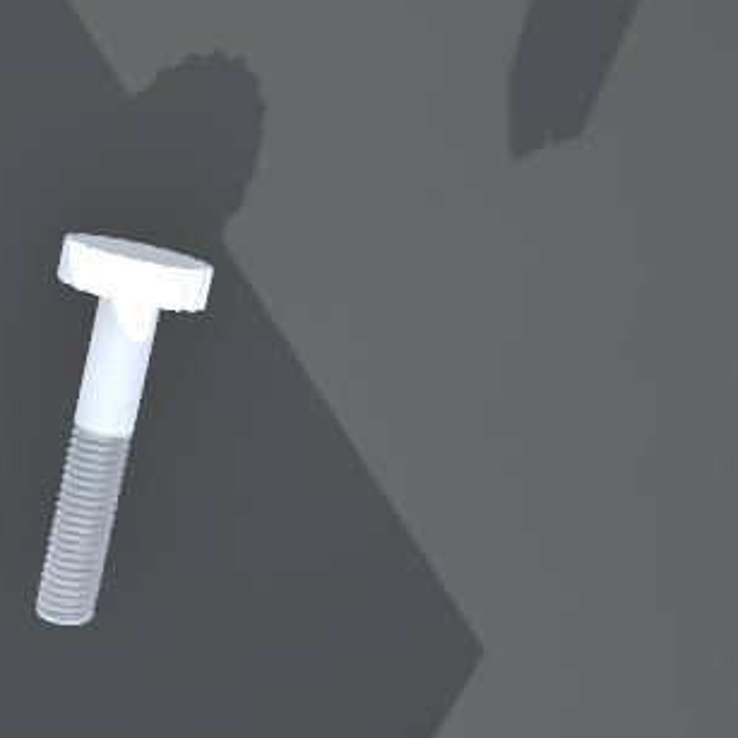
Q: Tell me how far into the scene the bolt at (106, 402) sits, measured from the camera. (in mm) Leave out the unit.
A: 215
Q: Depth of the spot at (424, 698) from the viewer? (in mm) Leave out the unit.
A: 272
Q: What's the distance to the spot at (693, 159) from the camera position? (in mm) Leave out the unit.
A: 256
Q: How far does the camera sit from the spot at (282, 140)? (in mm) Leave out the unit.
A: 231
